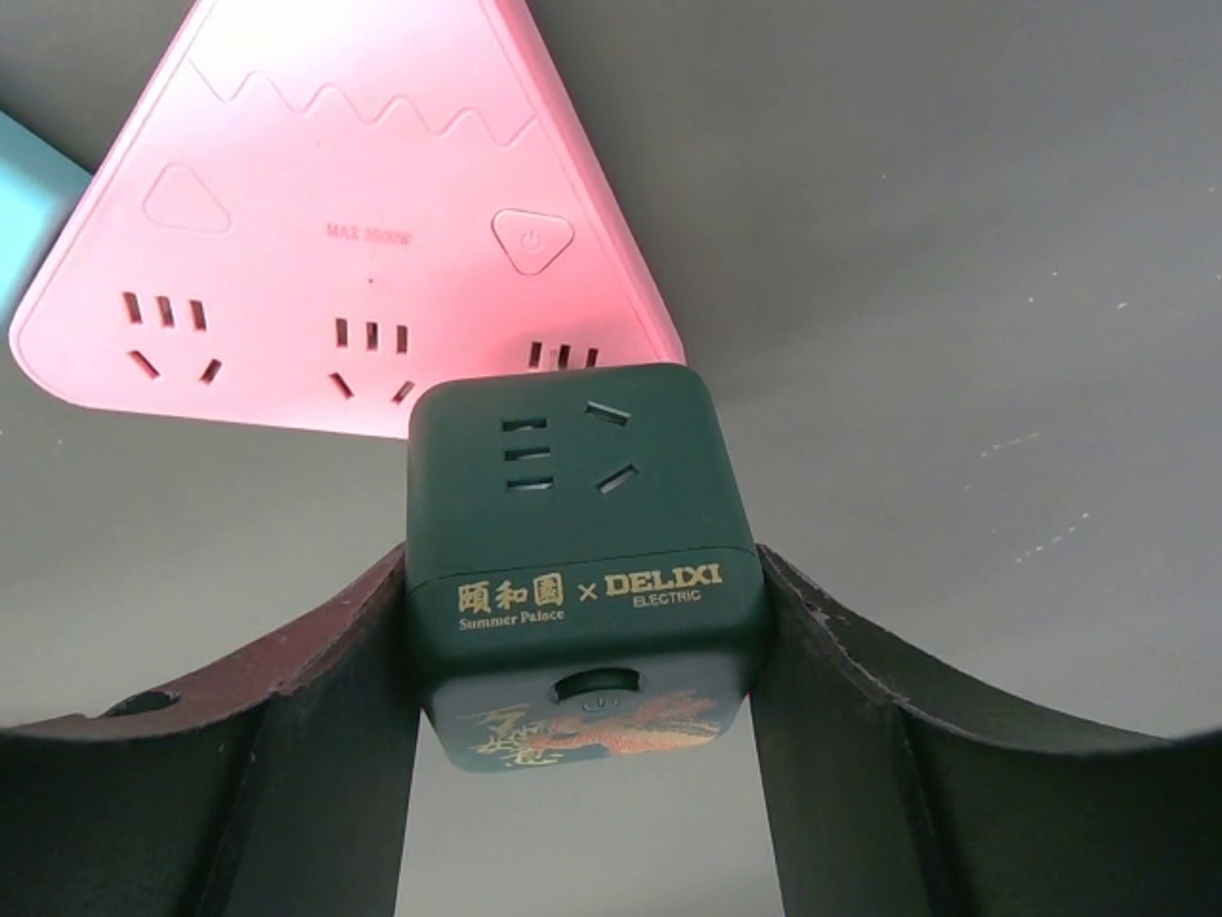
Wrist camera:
I'd like to know which is nearer the camera: the pink triangular power strip at 327,193 or the bench at 993,251. Answer in JSON. -> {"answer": "pink triangular power strip"}
Before the grasp: does the dark green cube plug at 568,488 fit within a 80 millimeters grip aperture? Answer in JSON. -> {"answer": true}
How far away from the viewer does the dark green cube plug at 568,488 sit? Report lengths in mm. Answer in JSON. -> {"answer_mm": 126}
